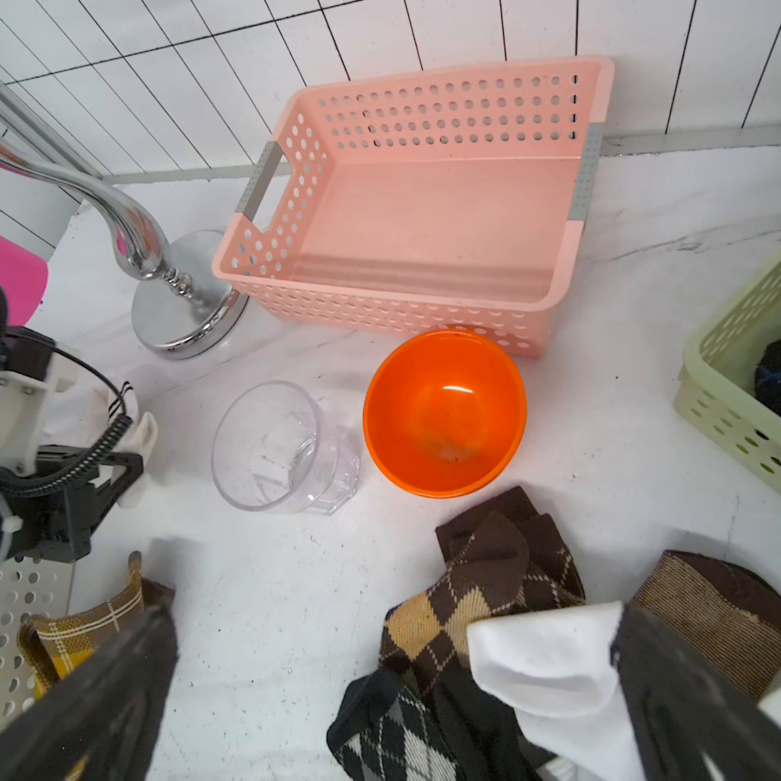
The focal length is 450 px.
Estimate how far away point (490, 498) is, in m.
0.312
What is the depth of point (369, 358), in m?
0.404
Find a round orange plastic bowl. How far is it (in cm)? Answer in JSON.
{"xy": [444, 408], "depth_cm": 34.2}
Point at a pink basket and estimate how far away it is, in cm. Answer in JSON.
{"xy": [427, 225], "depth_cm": 43.7}
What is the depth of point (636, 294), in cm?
34.5
